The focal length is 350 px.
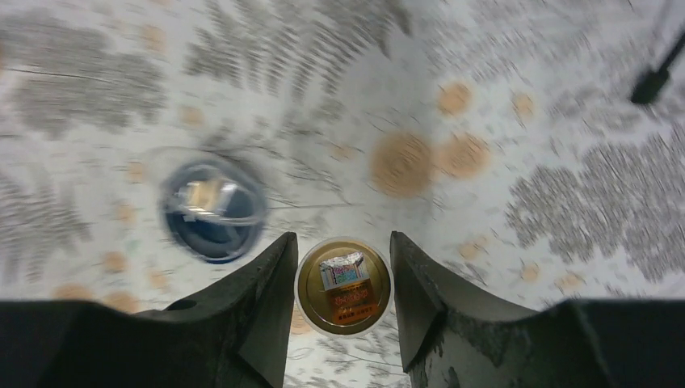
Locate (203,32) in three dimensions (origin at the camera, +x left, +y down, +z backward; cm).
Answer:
(9.7, -11.3, -23.7)

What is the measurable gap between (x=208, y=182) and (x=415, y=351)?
208 mm

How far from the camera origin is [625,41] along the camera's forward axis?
0.217m

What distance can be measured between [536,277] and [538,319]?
245 mm

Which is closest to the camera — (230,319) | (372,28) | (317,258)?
(230,319)

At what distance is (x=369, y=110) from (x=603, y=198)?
0.561ft

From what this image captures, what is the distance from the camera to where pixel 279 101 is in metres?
0.242

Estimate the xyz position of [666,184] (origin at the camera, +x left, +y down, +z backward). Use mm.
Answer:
(-215, -9, -232)

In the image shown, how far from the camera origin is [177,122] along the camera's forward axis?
251mm

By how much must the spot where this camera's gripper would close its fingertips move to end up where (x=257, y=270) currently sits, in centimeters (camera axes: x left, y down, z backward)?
(2.4, 0.2, 5.0)

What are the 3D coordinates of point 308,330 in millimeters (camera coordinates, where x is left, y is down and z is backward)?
(29, 104, -275)

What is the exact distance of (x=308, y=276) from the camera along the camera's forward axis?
0.456 feet

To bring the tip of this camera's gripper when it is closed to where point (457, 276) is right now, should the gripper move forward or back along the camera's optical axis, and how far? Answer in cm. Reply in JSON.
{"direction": "back", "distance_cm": 5.5}

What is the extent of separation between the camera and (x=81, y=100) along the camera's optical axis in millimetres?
253

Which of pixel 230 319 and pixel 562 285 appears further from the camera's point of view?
pixel 562 285

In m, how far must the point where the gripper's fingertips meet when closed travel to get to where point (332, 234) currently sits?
0.109

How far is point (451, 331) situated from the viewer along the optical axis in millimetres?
63

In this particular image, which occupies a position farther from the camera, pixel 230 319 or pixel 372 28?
pixel 372 28

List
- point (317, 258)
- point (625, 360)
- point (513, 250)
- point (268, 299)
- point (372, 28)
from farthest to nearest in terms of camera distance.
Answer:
point (513, 250) > point (372, 28) > point (317, 258) > point (268, 299) > point (625, 360)

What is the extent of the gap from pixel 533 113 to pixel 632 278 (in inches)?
5.49

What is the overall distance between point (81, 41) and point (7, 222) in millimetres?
159

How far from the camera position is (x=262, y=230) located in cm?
26.1

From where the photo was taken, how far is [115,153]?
0.259 meters

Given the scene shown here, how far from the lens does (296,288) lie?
13.7 centimetres

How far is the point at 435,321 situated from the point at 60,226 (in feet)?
1.043

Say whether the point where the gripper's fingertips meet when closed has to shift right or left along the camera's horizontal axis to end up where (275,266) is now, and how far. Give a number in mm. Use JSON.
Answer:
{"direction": "left", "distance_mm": 20}

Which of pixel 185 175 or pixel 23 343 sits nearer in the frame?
pixel 23 343
